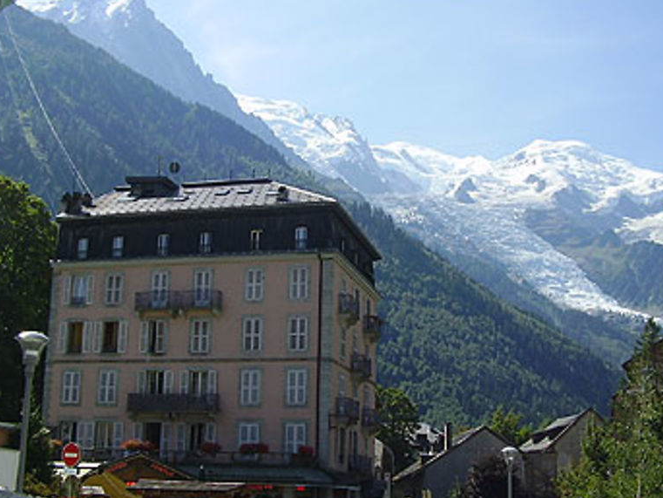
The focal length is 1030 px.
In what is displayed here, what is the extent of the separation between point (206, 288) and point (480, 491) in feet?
83.9

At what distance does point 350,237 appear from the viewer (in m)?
54.5

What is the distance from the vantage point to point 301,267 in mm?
50378

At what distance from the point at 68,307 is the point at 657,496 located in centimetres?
3665

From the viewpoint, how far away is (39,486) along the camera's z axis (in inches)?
959

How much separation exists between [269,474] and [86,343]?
485 inches

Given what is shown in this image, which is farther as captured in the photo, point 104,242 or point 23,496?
point 104,242

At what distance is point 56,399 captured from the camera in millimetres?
52292

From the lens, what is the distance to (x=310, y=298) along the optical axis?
50.0 m

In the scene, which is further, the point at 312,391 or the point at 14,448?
the point at 312,391

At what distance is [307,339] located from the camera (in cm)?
4975

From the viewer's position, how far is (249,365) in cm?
5005

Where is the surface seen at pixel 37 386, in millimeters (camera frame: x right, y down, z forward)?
(-15164, 7105, 53527)

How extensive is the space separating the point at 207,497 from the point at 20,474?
25.6 ft

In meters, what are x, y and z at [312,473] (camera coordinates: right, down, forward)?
(-0.87, 10.14, 47.11)

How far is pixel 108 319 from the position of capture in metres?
52.6

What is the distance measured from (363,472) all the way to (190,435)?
944cm

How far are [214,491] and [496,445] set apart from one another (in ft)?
188

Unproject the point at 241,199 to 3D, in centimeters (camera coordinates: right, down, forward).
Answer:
(-454, -251, 5225)

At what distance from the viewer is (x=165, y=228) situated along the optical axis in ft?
173

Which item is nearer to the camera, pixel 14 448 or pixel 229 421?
pixel 14 448

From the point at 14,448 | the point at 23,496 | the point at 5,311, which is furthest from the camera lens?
the point at 5,311

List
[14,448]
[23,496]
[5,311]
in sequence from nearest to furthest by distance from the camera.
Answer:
1. [23,496]
2. [14,448]
3. [5,311]
